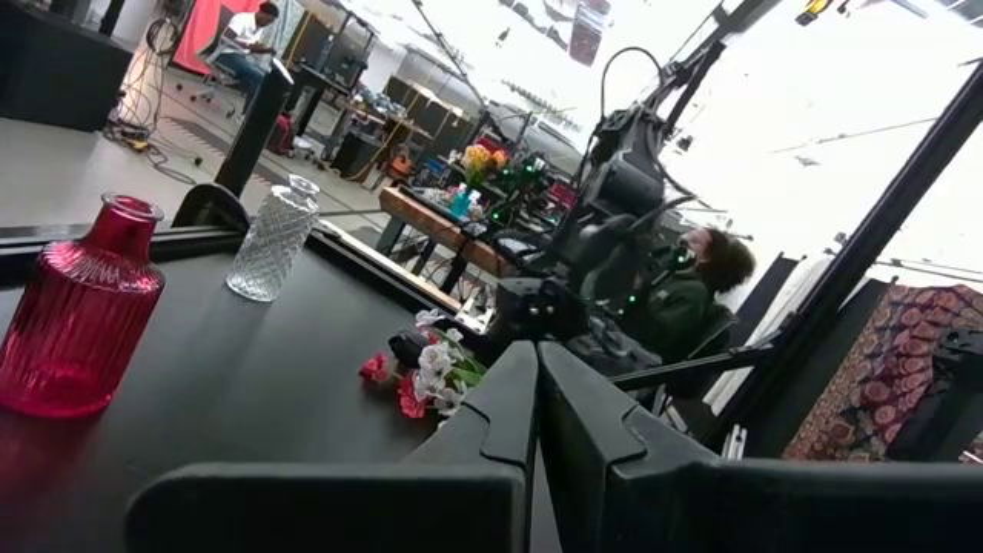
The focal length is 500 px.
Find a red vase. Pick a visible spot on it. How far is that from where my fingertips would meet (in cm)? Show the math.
Where the fingertips would meet: at (541, 368), depth: about 11.0 cm
Red vase: at (94, 289), depth: about 26.9 cm
Forward = object depth - fingertip depth = 26.9 - 11.0 = 15.9 cm
Right of the fingertips: about -22.9 cm
Down from the fingertips: about -1.4 cm
Total distance = sqrt(forward^2 + right^2 + down^2) = sqrt(15.9^2 + (-22.9)^2 + (-1.4)^2) = 27.9 cm
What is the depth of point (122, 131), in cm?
344.6
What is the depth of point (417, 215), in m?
2.036
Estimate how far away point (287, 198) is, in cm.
51.7
